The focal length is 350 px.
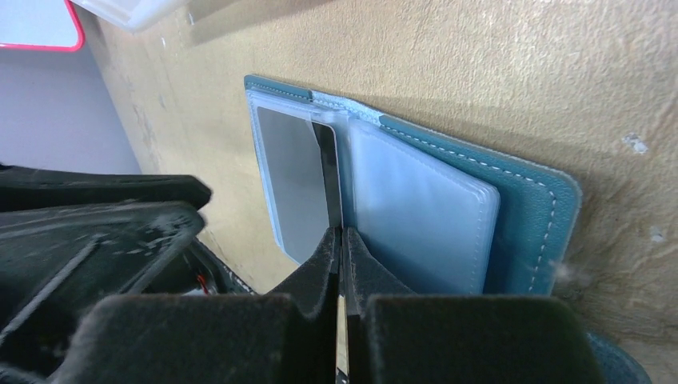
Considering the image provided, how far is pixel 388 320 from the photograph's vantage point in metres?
0.033

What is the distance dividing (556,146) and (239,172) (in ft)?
0.668

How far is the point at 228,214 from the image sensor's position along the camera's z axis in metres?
0.303

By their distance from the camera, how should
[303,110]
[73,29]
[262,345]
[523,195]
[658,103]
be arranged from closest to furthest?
[262,345] → [658,103] → [523,195] → [303,110] → [73,29]

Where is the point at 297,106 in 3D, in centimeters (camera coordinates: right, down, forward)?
(-1.9, -3.7, 14.1)

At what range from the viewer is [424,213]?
0.347 ft

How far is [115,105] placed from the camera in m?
0.573

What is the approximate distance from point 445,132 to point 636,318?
2.51 inches

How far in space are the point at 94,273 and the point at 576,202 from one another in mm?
154

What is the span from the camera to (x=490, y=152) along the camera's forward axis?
88 mm

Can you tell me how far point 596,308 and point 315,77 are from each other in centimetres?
11.7

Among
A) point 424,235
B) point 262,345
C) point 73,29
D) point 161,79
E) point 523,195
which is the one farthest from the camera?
point 73,29

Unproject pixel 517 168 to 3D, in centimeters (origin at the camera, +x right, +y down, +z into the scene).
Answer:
(4.1, -0.7, 8.3)

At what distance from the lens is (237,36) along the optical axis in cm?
17.0

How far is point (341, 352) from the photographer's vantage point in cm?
7.9

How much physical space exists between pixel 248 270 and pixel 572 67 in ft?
0.992

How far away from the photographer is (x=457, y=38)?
0.086m

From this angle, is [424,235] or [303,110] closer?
[424,235]

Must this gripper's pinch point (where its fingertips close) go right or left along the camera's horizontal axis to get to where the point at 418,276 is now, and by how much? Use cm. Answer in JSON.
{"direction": "right", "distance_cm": 2.6}

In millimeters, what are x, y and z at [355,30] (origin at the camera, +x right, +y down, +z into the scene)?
(3, -54, 111)

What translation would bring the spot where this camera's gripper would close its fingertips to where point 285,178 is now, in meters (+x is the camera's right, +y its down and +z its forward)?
(-0.028, -0.024, 0.020)

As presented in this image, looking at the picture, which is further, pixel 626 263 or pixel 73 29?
pixel 73 29

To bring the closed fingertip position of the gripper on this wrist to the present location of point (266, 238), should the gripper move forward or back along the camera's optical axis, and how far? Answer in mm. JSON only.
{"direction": "forward", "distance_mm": 101}

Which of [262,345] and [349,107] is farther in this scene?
[349,107]

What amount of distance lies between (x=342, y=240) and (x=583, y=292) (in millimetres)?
74

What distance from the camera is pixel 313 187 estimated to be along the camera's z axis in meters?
0.153

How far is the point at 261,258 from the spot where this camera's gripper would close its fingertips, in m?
0.148
